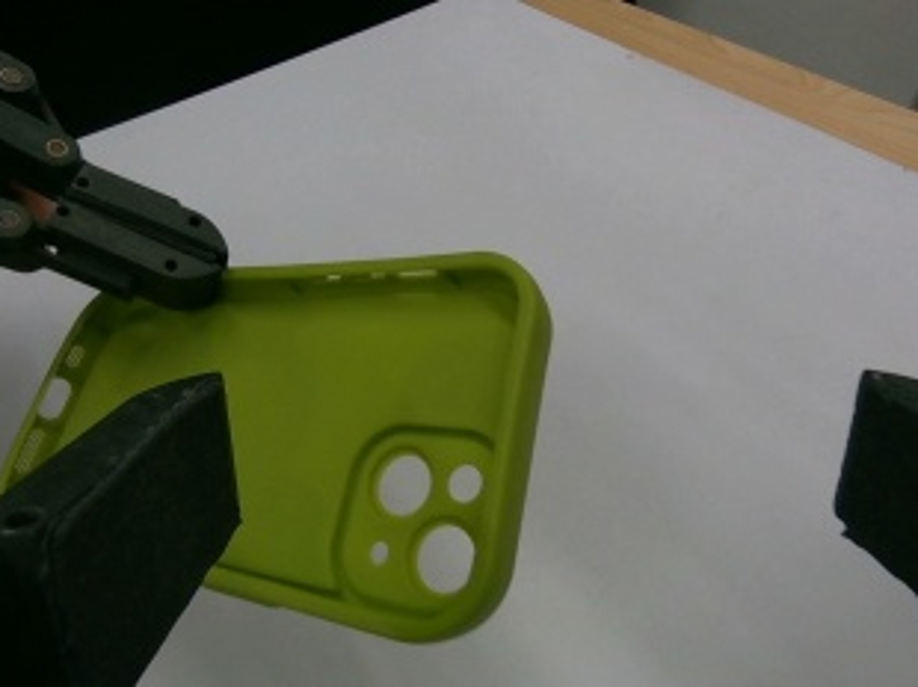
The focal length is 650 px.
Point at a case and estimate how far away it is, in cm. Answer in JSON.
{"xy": [339, 430], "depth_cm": 14.1}
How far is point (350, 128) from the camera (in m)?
0.448
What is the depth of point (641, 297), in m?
0.317
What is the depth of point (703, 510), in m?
0.241
